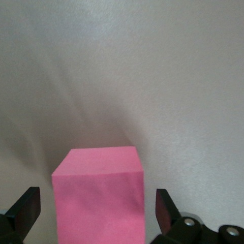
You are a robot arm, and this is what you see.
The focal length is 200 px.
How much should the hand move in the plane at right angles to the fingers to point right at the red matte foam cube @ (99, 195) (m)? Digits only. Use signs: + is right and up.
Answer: (0.003, 0.020)
